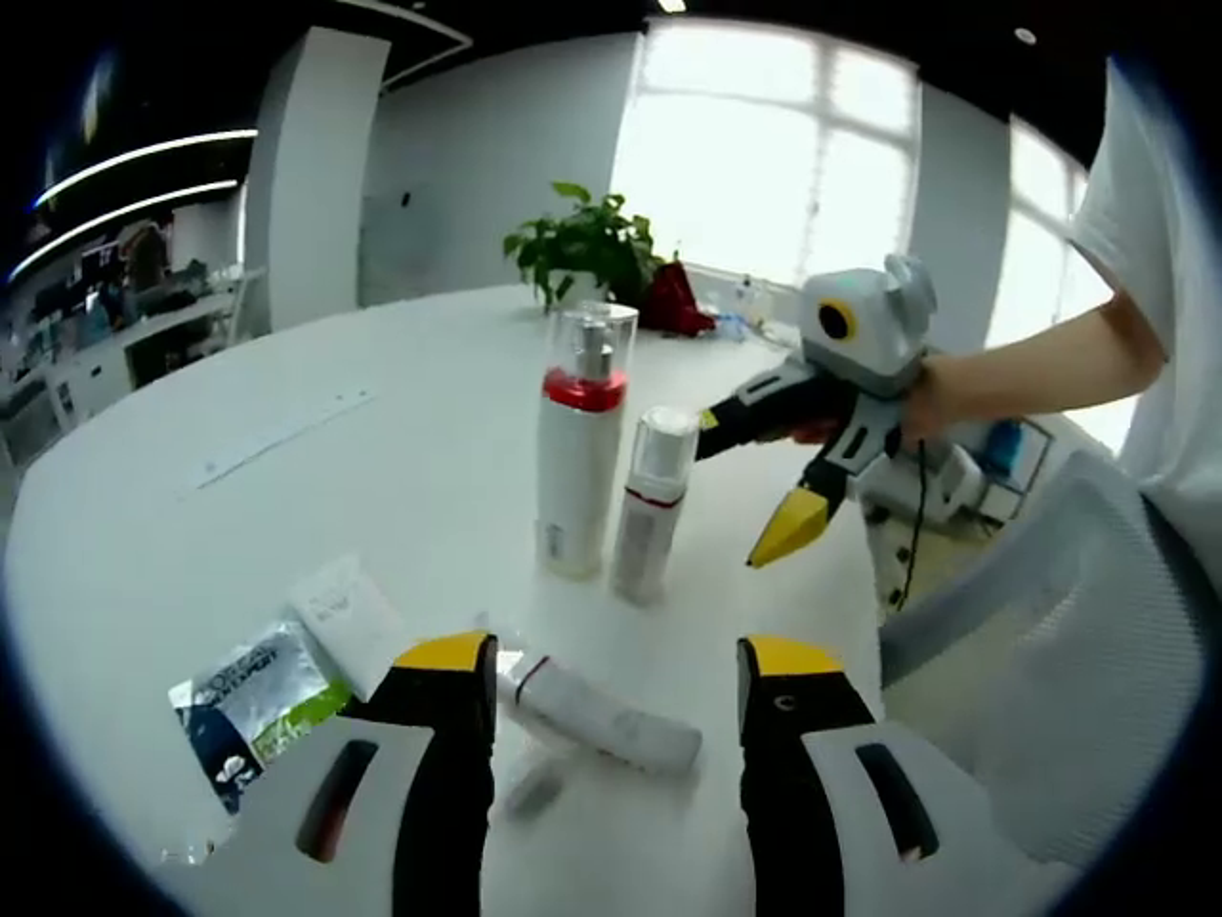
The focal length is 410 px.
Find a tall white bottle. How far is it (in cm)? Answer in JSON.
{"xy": [592, 335], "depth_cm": 18.7}
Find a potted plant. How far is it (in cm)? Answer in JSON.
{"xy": [596, 243], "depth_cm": 81.0}
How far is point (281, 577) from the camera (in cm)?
19.5
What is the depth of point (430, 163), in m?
2.31
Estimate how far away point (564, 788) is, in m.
0.14
